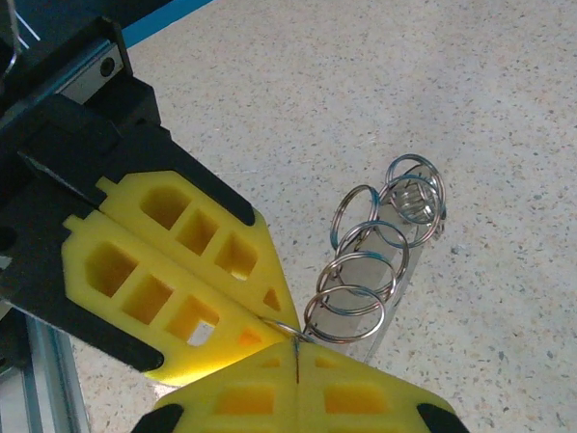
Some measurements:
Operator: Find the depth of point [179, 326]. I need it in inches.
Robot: 3.6in.
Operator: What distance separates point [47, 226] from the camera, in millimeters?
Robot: 85mm.
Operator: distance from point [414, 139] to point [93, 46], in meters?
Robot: 0.264m.
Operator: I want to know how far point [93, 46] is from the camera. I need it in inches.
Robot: 4.3in.
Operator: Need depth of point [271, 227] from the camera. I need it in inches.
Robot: 12.1in.
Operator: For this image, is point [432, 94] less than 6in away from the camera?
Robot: No.
